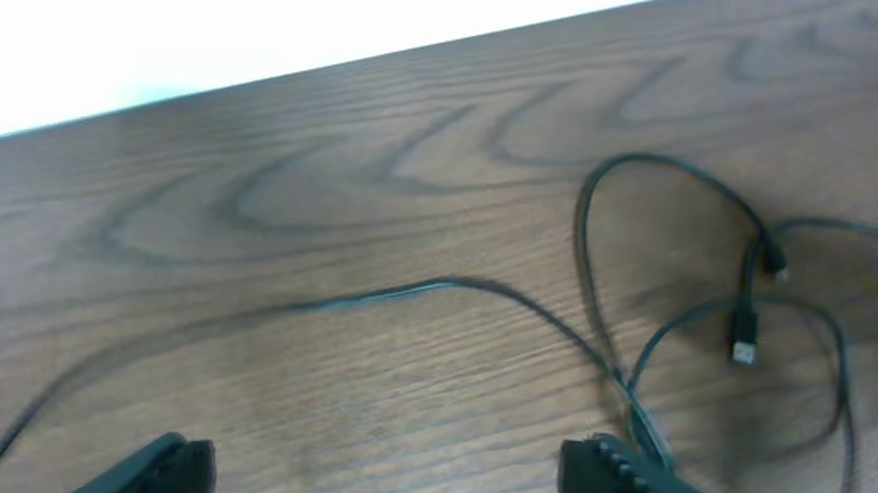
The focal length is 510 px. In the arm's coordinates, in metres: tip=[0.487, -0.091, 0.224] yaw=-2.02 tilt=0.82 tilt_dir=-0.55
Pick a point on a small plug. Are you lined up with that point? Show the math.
Small plug: pixel (746, 319)
Going straight down, the gripper lands at: (343, 471)
Error right in the image ≈ 0.285 m
Error up in the image ≈ 0.105 m
Image right, in the arm's axes = (cos(yaw), sin(yaw)) = (cos(-2.02), sin(-2.02)) = (-0.434, -0.901)
Image up, in the arm's axes = (-sin(yaw), cos(yaw)) = (0.901, -0.434)
Move = error right * image right + error up * image up = 0.285 * (-0.434, -0.901) + 0.105 * (0.901, -0.434) = (-0.029, -0.302) m
Goal = tip + move = (0.487, -0.091) + (-0.029, -0.302) = (0.458, -0.393) m
Length of the move = sqrt((-0.029)^2 + (-0.302)^2) = 0.303 m
Lined up (within 0.02 m)? 0.303 >= 0.02, so no
